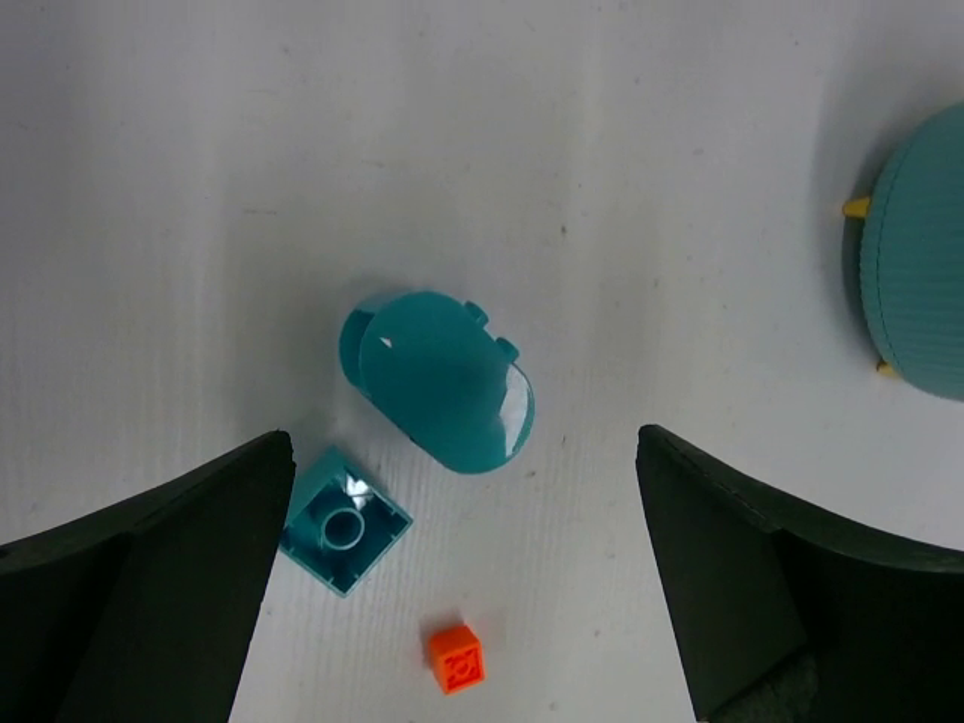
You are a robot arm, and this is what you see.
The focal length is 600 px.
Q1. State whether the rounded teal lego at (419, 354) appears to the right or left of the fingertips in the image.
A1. left

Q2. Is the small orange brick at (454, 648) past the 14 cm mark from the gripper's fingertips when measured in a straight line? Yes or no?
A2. no

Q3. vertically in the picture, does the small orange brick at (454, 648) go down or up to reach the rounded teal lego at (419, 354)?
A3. up

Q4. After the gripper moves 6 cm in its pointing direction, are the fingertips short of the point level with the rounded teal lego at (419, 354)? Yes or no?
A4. no

